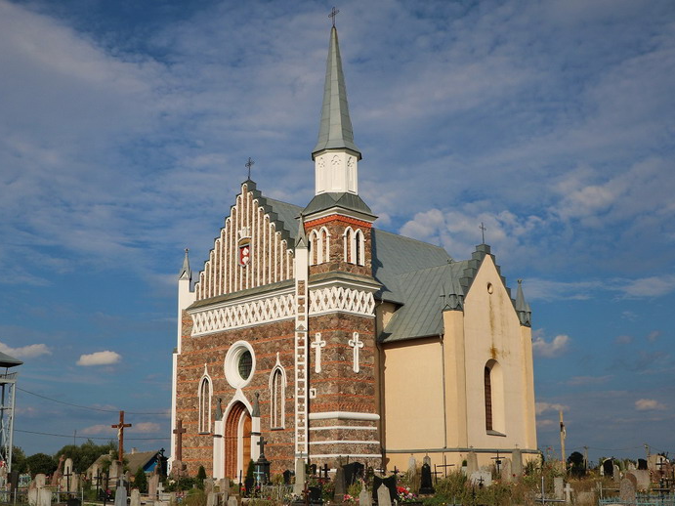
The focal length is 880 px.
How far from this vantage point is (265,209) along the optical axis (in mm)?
38001

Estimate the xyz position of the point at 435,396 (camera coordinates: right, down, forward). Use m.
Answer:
(3.91, 5.75, 35.71)

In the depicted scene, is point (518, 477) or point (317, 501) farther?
point (518, 477)

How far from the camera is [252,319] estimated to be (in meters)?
37.4

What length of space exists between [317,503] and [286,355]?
11.4 m

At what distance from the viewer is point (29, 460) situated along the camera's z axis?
63.5m

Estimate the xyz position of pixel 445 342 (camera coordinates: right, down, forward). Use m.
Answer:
(4.34, 3.59, 35.68)

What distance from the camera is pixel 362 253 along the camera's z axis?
36775mm

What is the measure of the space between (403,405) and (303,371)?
473 centimetres

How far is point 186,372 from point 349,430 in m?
9.47

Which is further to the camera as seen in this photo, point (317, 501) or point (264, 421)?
point (264, 421)

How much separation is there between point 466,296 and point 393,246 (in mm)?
7879

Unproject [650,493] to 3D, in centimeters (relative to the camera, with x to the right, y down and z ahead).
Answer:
(892, 689, 2582)

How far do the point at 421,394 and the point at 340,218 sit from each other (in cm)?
790

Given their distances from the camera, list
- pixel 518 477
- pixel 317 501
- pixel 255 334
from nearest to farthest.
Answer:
1. pixel 317 501
2. pixel 518 477
3. pixel 255 334

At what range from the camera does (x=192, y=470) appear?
38.1m

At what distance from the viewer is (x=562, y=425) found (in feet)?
121

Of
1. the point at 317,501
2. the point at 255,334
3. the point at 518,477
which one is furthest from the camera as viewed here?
the point at 255,334

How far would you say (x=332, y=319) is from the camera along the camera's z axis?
35.0 m

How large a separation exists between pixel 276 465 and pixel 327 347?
513cm

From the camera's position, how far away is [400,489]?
89.8ft

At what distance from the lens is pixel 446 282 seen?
37889 millimetres
